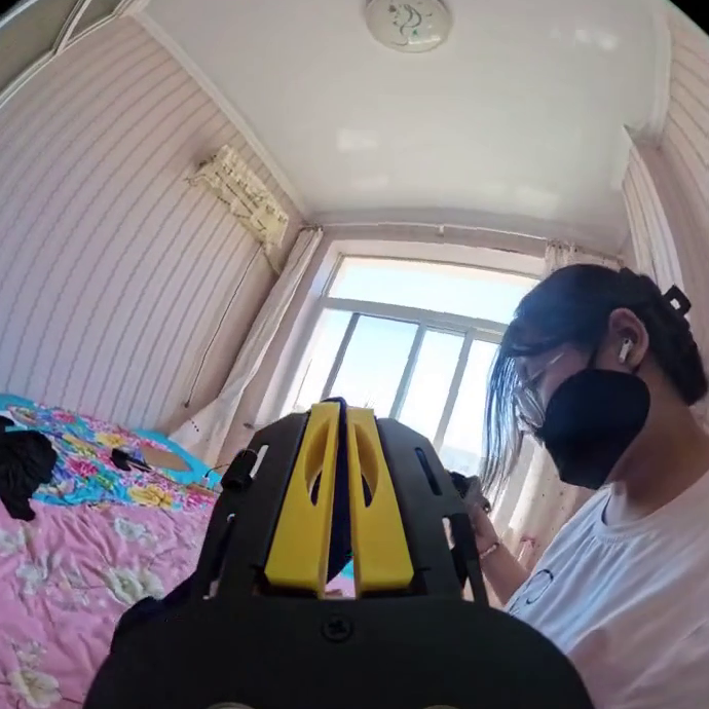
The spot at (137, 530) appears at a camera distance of 0.72 meters.
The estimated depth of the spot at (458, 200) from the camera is 2.40 meters.
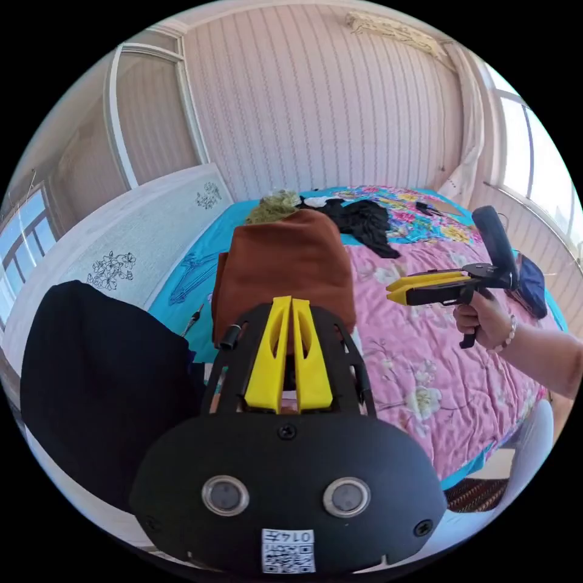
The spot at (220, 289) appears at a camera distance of 0.35 meters.
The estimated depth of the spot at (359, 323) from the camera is 0.48 meters.
